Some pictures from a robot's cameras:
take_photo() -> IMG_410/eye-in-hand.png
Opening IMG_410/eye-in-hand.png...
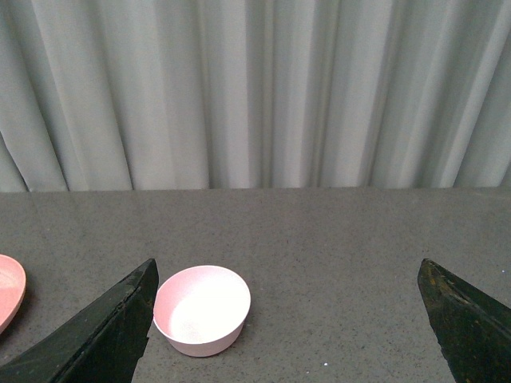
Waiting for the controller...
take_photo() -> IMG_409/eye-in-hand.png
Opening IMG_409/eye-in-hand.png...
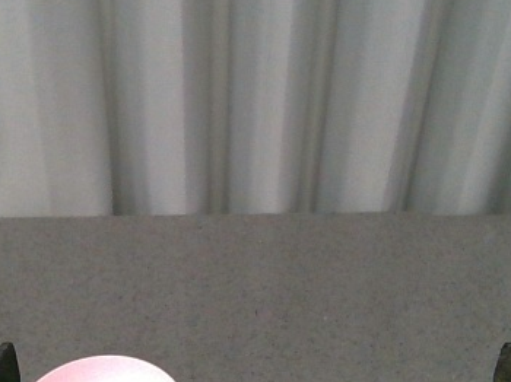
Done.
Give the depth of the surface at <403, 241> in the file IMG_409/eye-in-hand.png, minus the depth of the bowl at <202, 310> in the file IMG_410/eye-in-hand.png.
0.265 m.
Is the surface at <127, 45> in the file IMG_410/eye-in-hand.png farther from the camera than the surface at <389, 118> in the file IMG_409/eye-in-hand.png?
Nope.
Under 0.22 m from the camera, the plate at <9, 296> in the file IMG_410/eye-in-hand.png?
Nope.
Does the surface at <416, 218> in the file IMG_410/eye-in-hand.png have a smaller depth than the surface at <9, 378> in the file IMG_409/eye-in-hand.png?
Nope.
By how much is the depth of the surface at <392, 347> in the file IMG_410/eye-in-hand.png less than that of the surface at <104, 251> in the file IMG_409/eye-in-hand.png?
0.249 m.
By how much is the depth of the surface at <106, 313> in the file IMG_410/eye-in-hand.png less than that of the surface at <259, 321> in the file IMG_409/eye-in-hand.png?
0.478 m.
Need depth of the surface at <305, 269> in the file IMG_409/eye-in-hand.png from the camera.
Around 0.638 m.
